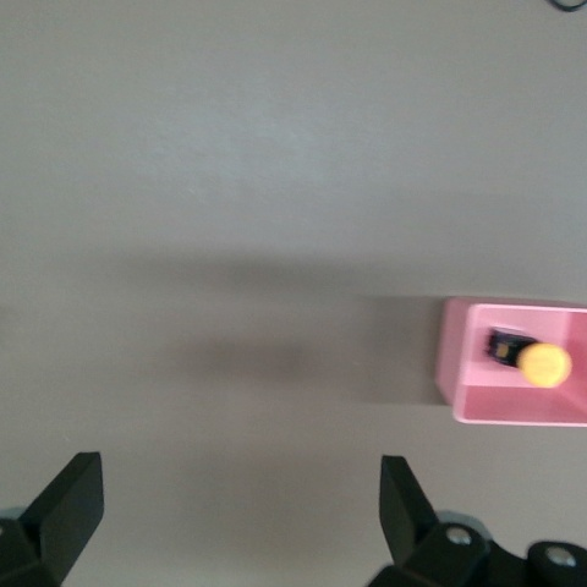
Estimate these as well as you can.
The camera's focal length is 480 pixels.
Would the pink bin @ (487, 391) be cut away before the middle if you cropped the photo bit by bit from its right side?
=> yes
Suppose the yellow button @ (544, 363) is slid to the left in the camera's view while the gripper stays still. Relative to the gripper, is the yellow button @ (544, 363) moving toward it or away from it?
=> toward it
Suppose a half-photo thumbnail must exclude the yellow button @ (544, 363). Which half, left or right, should it show?
=> left
Splitting the image down the middle and listing items per half, on which half's list, right or left, does the pink bin @ (487, 391) not appear?
=> left
